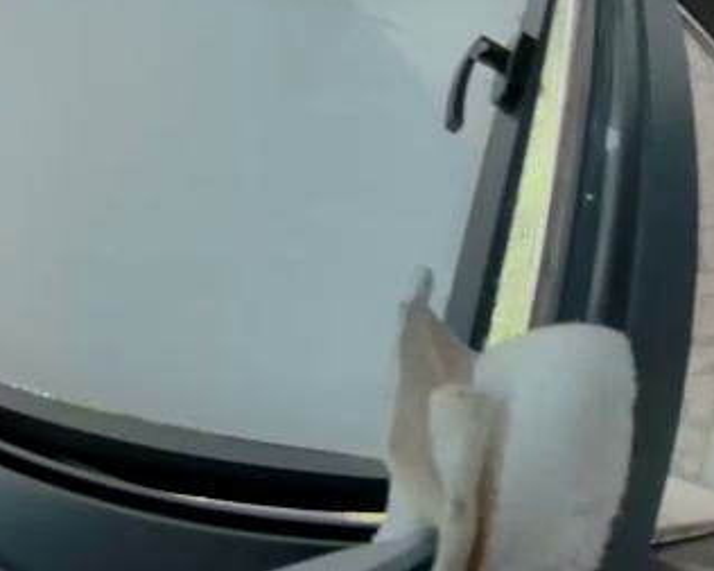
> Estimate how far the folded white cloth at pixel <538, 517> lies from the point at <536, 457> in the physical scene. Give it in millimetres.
Between the point at <536, 457> and the folded white cloth at pixel <538, 517>, the distance is 14mm.
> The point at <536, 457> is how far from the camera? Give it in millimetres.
Relative to the camera, the point at <536, 457> sits at a depth of 59mm.
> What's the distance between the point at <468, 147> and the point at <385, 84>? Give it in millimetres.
Going straight from the point at <468, 147> to the point at <385, 84> covers 85mm.
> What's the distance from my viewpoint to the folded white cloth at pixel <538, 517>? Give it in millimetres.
The folded white cloth at pixel <538, 517> sits 55mm from the camera.
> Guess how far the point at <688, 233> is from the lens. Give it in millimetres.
The estimated depth of the point at <688, 233> from the camera is 117mm.
